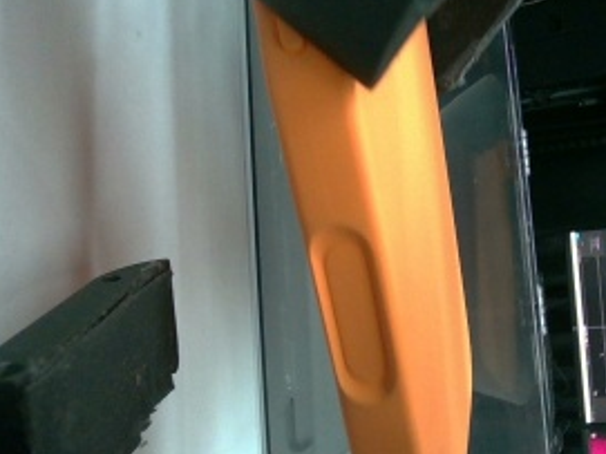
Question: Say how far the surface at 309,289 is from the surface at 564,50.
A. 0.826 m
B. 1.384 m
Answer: B

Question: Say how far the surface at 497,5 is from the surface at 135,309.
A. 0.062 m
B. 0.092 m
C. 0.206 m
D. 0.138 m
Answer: B

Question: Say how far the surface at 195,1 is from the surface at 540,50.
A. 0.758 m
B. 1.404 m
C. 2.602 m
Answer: B

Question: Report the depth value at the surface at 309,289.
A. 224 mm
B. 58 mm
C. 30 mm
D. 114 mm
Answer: A

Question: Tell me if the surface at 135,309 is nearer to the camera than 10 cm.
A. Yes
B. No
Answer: A

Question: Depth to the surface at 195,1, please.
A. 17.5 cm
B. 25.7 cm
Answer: A

